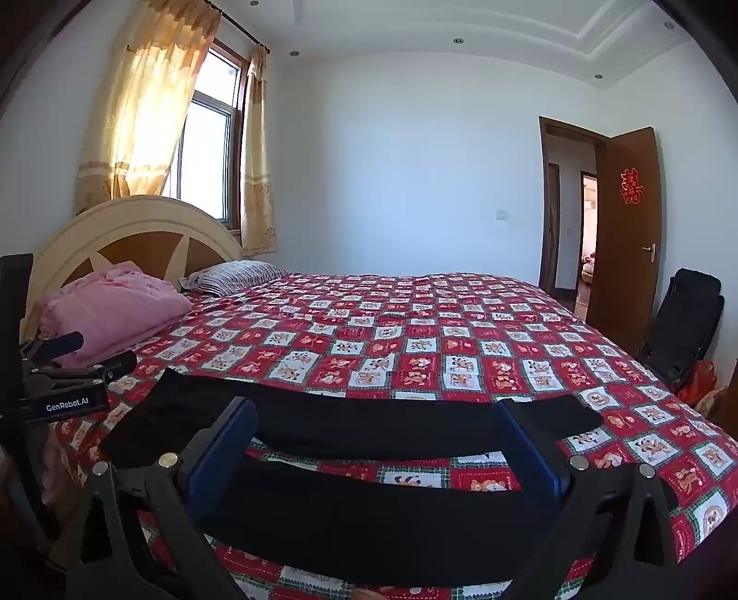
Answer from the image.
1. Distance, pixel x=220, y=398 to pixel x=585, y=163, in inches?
About 202.2in.
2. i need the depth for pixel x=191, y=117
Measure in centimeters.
About 120.4cm.
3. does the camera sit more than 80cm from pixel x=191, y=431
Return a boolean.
False
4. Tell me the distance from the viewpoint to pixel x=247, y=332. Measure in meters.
About 0.791m.
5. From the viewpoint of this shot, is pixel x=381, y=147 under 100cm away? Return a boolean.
False
